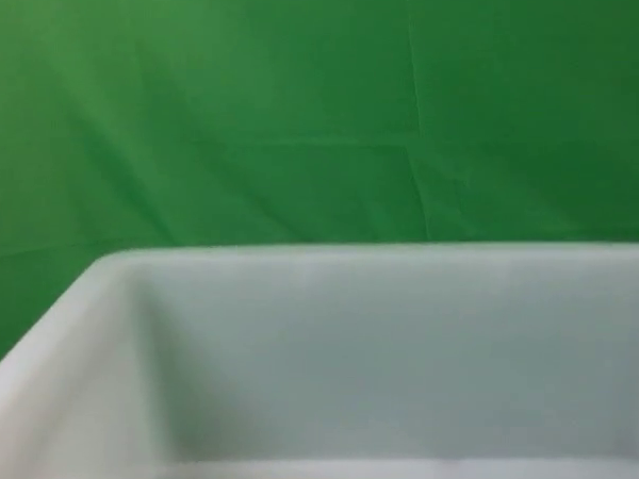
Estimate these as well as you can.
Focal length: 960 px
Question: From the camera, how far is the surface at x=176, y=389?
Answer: around 67.1 centimeters

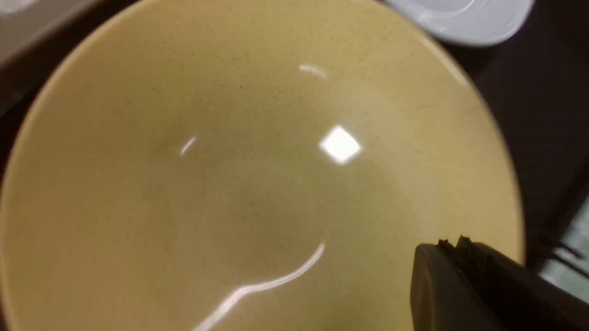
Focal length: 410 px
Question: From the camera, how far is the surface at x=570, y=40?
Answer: around 32.1 centimeters

